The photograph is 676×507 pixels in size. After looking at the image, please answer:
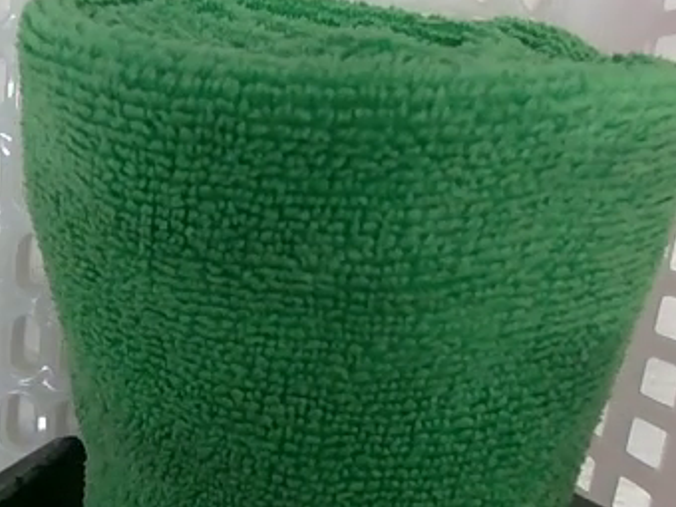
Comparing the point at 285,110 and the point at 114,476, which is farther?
the point at 114,476

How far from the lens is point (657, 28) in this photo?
0.131 metres

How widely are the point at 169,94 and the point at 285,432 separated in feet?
0.098

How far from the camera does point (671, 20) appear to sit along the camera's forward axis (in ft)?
0.418

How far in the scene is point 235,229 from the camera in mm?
61

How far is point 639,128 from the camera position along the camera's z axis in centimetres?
6.3

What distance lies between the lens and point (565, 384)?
0.071 m

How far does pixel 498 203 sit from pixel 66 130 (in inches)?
1.40

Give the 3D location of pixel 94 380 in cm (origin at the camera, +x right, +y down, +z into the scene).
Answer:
(-2.4, 1.3, 7.5)

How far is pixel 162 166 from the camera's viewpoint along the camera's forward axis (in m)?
0.060

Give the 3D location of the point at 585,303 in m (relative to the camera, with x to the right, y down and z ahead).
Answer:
(0.022, 0.004, 0.068)

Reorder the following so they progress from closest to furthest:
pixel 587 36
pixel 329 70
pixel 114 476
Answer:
pixel 329 70, pixel 114 476, pixel 587 36

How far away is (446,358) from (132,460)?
3.3cm

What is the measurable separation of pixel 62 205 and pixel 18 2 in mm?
86

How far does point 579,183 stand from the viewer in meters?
0.063

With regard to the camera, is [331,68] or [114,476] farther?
[114,476]

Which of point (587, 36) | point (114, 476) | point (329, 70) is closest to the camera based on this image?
point (329, 70)

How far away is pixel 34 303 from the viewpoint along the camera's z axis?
0.472 ft

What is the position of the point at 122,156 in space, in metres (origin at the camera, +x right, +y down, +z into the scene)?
(-0.017, -0.008, 0.062)

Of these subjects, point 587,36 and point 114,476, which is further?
point 587,36

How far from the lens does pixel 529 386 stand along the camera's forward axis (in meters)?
0.070

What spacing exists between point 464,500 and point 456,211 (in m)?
0.029
